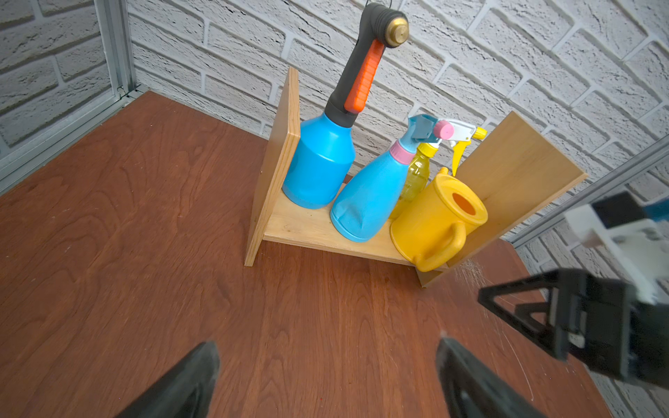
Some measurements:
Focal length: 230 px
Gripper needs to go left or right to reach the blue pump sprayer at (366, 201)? Right.
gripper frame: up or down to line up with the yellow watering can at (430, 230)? Down.
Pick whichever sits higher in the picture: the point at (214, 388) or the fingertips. The fingertips.
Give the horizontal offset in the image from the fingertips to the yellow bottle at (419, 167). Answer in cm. Right by 14.6 centimeters.
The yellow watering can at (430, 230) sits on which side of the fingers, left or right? Right.
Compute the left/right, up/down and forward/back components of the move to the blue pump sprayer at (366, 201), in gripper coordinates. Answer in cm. Right by 5.1 centimeters / down by 4.3 centimeters / forward by 23.7 centimeters.
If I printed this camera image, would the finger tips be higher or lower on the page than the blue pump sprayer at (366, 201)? Lower.
